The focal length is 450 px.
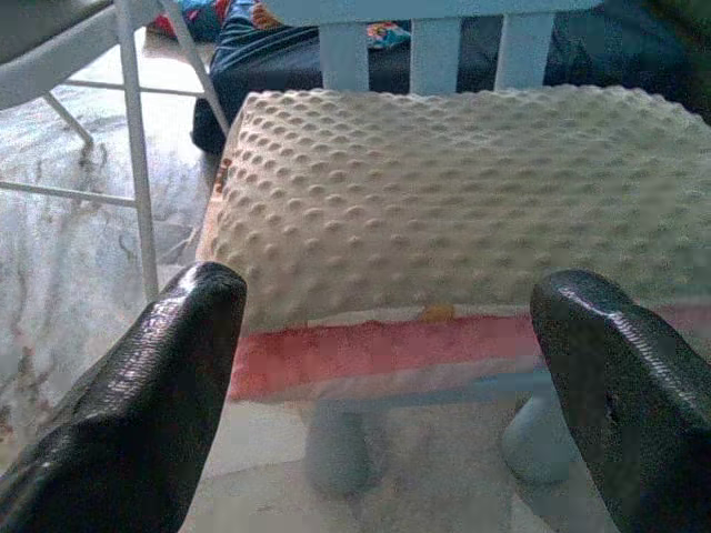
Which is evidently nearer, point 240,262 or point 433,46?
point 240,262

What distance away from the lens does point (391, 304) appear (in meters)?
0.281

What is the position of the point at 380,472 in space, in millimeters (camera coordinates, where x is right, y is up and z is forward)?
(25, -268, 597)

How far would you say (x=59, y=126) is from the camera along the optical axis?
1.085 meters

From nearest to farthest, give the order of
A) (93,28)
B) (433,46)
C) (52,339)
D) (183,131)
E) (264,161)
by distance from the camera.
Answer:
(264,161) → (433,46) → (93,28) → (52,339) → (183,131)

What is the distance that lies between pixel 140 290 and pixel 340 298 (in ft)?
2.093

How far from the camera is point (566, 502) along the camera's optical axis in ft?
1.870

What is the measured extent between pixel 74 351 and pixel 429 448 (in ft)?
1.898

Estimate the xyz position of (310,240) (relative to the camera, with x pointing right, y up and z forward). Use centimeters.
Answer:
(-3.2, 1.9, 28.8)

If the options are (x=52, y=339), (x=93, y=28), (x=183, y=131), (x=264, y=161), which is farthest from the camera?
(x=183, y=131)

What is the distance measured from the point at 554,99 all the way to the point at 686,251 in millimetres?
187

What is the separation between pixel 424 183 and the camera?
0.320m

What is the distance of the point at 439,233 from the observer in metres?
0.292

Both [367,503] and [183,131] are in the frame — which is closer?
[367,503]

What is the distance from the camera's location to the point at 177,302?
7.8 cm

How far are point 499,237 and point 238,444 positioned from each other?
0.499 metres

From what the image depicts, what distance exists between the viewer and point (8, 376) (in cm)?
70.2

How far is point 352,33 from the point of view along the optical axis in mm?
419

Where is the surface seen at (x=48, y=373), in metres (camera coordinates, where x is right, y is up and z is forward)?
(-0.492, -0.162, 0.705)

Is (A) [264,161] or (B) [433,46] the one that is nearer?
(A) [264,161]

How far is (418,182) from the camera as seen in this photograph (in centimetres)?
32.1

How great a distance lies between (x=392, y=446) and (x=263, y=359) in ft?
1.272

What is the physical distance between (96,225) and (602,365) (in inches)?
39.09
